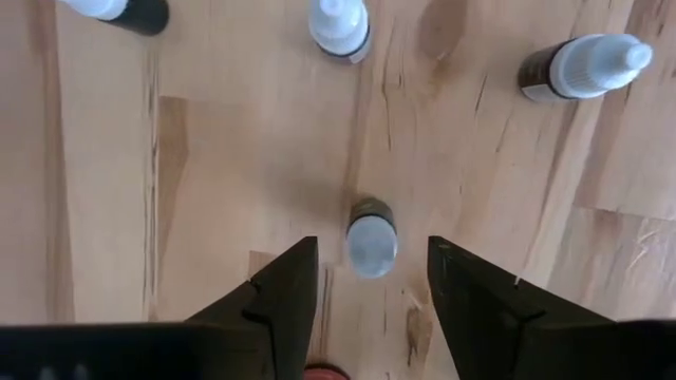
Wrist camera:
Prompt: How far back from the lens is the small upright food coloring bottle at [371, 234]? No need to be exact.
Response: Around 5 inches.

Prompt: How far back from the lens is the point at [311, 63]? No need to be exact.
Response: Around 5 inches.

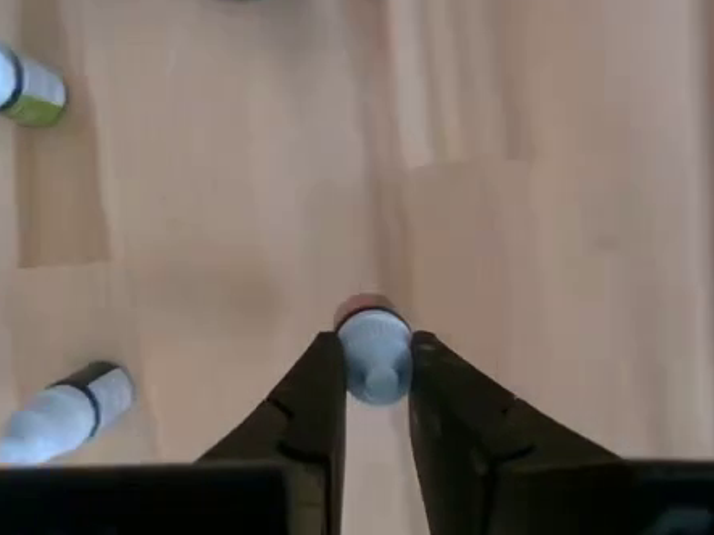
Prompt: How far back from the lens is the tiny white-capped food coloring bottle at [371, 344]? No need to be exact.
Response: Around 4 inches.

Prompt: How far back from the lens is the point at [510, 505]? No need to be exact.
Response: Around 2 inches.

